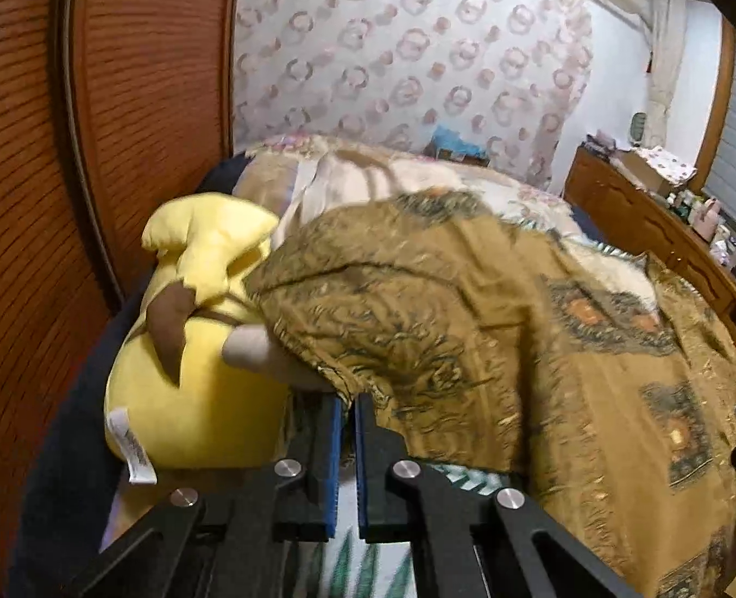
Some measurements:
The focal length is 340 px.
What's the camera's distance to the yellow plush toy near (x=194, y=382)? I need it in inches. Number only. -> 9.5
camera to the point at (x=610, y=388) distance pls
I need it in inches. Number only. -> 7.7
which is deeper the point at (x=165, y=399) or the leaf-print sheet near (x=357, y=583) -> point at (x=165, y=399)
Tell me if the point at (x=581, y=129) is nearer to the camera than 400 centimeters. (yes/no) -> Yes
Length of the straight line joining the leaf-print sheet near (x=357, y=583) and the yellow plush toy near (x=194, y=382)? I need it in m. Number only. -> 0.204
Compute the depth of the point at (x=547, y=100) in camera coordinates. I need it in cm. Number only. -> 164.5
